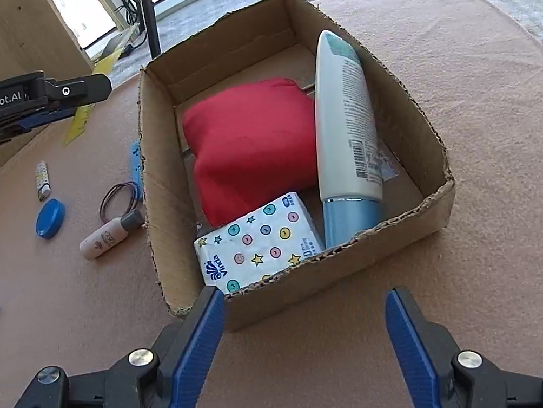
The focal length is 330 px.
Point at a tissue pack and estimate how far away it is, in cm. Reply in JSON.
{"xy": [259, 248], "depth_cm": 19.1}
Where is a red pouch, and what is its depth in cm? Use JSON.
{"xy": [254, 150], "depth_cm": 20.5}
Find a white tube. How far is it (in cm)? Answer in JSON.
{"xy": [346, 134], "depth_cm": 18.0}
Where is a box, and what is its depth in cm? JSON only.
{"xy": [344, 261], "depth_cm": 16.1}
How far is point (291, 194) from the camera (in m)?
0.203
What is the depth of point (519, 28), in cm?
27.0
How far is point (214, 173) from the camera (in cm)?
20.4
